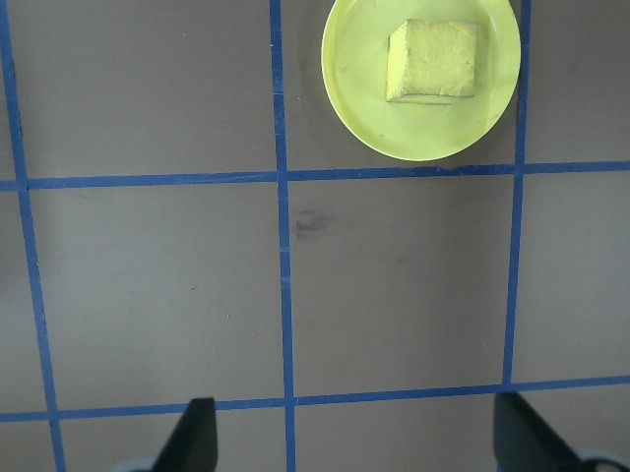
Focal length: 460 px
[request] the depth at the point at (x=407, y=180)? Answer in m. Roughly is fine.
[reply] It's about 0.45 m away.
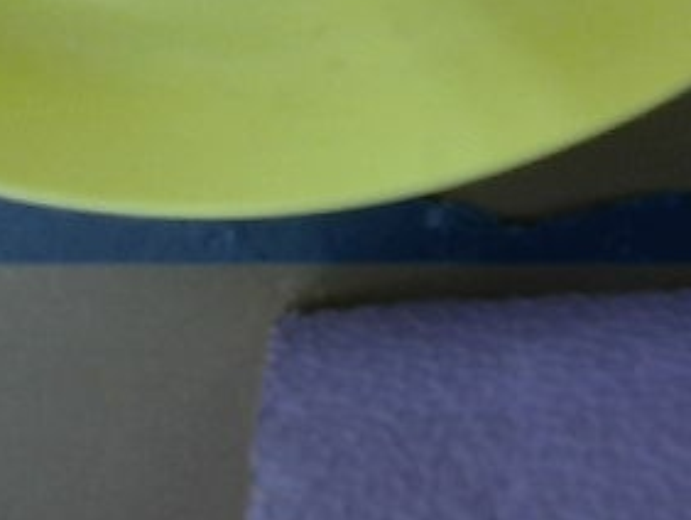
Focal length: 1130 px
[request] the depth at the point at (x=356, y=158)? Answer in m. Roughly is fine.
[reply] It's about 0.12 m away.
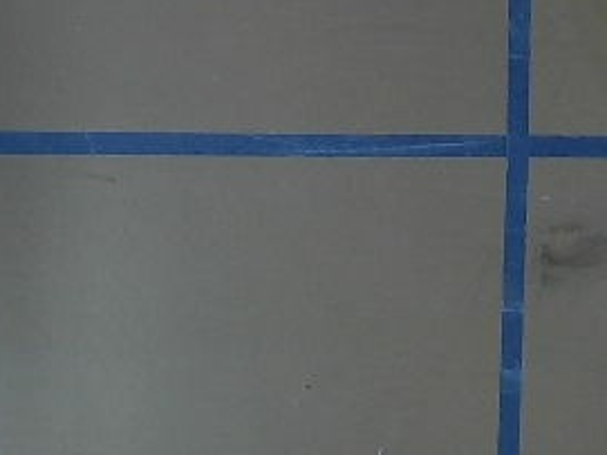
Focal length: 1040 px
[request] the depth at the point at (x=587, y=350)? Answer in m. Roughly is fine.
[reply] It's about 0.47 m away.
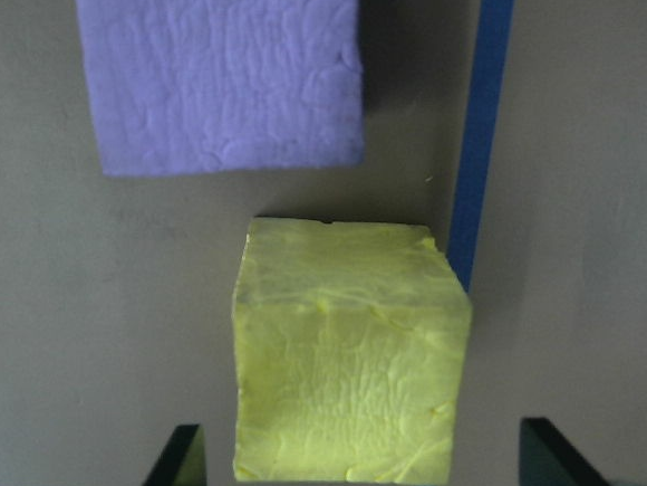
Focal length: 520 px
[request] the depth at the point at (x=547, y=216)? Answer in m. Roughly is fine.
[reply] It's about 0.18 m away.
